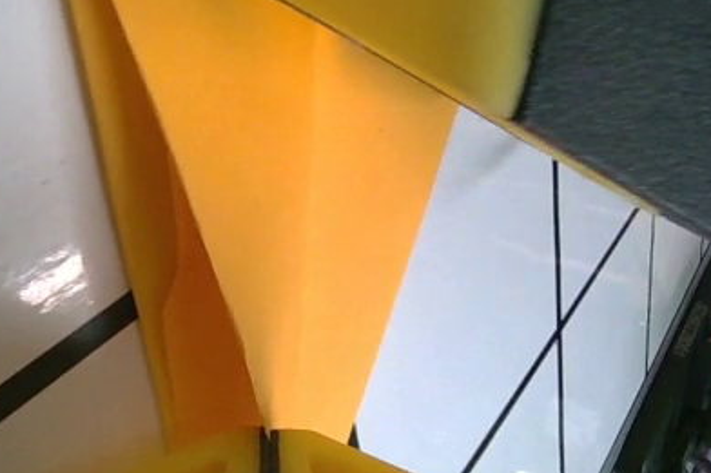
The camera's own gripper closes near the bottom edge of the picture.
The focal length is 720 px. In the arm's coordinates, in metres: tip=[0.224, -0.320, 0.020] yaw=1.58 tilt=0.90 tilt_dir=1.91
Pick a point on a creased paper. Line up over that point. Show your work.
Creased paper: at (291, 220)
Going straight down, the gripper lands at: (216, 439)
Gap right in the picture ≈ 0.016 m
Gap up in the picture ≈ 0.028 m
Picture right, in the arm's axes = (cos(yaw), sin(yaw)) = (cos(1.58), sin(1.58)) = (-0.009, 1.000)
Picture up, in the arm's axes = (-sin(yaw), cos(yaw)) = (-1.000, -0.009)
Move = gap right * picture right + gap up * picture up = 0.016 * (-0.009, 1.000) + 0.028 * (-1.000, -0.009) = (-0.028, 0.016) m
New position = tip + move = (0.224, -0.320) + (-0.028, 0.016) = (0.196, -0.304) m
Length of the move = sqrt((-0.028)^2 + 0.016^2) = 0.032 m
Lined up before the move (within 0.02 m)? 0.032 >= 0.02, so no
